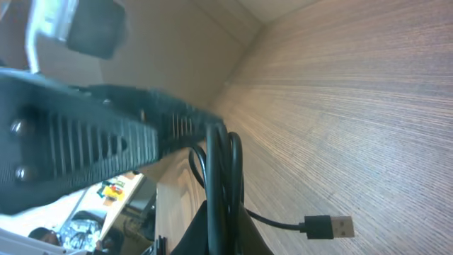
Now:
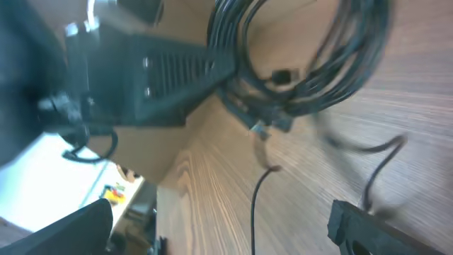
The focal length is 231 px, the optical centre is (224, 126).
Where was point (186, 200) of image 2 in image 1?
[186, 200]
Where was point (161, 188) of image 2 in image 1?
[161, 185]
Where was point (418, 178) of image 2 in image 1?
[438, 187]
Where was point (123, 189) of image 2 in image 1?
[122, 185]
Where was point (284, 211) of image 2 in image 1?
[290, 216]
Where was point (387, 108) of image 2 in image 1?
[402, 112]
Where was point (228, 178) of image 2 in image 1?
hidden
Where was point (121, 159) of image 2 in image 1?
hidden
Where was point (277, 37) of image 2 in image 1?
[283, 35]
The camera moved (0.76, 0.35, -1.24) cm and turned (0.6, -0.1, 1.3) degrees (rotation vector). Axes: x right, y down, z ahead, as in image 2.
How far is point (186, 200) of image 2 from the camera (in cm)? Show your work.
In image 1: (186, 200)
Lens distortion: small
Corrected for the turn = (186, 200) rotated by (-0.6, 0.1, -1.3) degrees = (188, 203)
Parallax in y = 203 − 200 = 3 px, too small to triangulate
Estimated depth ≈ 62.5 cm
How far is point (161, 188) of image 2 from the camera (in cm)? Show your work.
In image 1: (161, 185)
Lens distortion: small
Corrected for the turn = (161, 185) rotated by (-0.6, 0.1, -1.3) degrees = (163, 189)
Parallax in x = 163 − 161 = 2 px, too small to triangulate
Estimated depth ≈ 91.4 cm
